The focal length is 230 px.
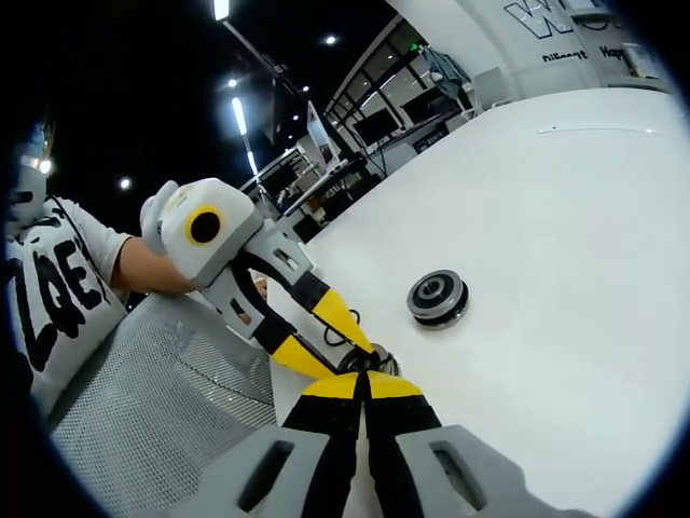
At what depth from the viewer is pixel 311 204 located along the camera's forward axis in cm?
349.8

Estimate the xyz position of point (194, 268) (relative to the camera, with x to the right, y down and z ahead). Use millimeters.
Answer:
(-116, 2, 135)

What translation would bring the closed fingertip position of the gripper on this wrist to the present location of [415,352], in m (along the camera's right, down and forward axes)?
(0.036, -0.004, 0.015)

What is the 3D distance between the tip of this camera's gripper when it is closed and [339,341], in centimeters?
7.9

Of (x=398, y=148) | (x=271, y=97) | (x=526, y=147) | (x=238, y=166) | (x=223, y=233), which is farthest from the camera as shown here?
(x=238, y=166)

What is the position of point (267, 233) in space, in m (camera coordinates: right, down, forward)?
(-0.070, -0.025, 0.171)

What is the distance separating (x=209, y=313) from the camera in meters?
0.289

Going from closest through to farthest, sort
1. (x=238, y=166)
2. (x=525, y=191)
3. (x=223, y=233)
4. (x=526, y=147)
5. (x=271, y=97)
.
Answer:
(x=223, y=233), (x=525, y=191), (x=526, y=147), (x=271, y=97), (x=238, y=166)

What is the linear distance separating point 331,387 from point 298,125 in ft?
16.779

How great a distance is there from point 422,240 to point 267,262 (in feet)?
0.548

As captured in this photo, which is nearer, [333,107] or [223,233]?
[223,233]

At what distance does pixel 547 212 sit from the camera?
0.475ft

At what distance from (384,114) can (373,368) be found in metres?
2.982

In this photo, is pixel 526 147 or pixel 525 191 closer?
pixel 525 191

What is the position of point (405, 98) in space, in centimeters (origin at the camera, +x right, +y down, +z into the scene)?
(83.6, -278.6, 301.3)

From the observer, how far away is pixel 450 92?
1707mm

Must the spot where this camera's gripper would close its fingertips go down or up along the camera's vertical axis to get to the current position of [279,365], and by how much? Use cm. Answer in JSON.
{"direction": "down", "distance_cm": 5.0}

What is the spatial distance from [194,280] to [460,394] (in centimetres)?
19.1

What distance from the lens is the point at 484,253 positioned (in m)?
0.168

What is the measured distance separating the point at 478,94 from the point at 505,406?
2.638m

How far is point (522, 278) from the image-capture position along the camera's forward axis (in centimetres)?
12.4

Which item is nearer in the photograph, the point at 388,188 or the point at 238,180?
the point at 388,188

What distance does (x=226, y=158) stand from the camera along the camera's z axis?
11.527ft

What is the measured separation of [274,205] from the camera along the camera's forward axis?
3.498 metres

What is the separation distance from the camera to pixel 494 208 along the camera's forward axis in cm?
20.3

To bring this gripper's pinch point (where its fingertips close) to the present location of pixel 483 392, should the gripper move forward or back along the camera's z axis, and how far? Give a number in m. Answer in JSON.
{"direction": "back", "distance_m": 0.036}
